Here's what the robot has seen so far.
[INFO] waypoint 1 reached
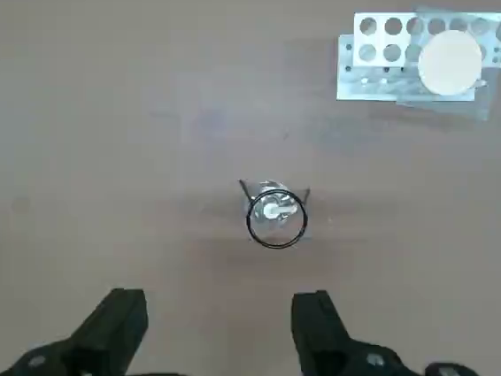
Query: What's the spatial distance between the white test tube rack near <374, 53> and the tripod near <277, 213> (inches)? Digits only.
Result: 9.9
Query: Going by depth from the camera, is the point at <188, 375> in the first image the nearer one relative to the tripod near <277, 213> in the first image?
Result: no
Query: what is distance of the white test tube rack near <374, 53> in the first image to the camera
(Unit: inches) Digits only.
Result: 18.0
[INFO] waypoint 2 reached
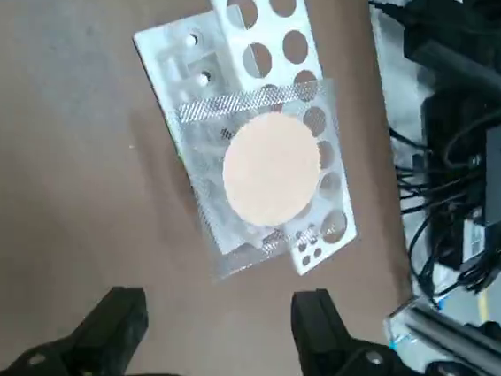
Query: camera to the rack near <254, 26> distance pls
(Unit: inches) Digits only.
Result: 8.9
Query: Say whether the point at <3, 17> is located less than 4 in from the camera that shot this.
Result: no
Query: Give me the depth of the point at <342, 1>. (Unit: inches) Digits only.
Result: 14.8
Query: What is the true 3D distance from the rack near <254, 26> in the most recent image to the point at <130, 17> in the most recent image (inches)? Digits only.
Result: 4.6
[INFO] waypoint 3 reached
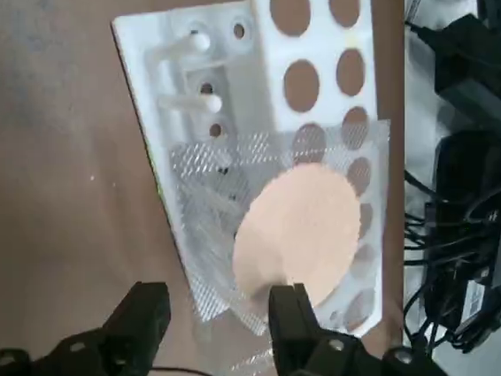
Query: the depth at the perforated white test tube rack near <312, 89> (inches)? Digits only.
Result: 6.2
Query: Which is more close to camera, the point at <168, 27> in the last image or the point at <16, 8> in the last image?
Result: point at <16, 8> in the last image
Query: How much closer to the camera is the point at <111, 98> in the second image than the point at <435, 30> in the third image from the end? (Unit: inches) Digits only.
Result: 6.7
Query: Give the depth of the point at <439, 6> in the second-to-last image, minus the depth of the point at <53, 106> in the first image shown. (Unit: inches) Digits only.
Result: -6.4
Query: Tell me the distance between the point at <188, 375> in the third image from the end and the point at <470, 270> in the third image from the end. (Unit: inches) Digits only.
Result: 21.0
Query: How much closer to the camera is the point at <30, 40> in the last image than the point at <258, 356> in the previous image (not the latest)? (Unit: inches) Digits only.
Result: 9.1
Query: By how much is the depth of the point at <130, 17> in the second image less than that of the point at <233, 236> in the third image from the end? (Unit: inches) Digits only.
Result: 12.3
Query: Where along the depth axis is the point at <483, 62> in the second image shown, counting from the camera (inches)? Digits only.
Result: 16.0
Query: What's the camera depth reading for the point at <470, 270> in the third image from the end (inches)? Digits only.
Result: 23.3
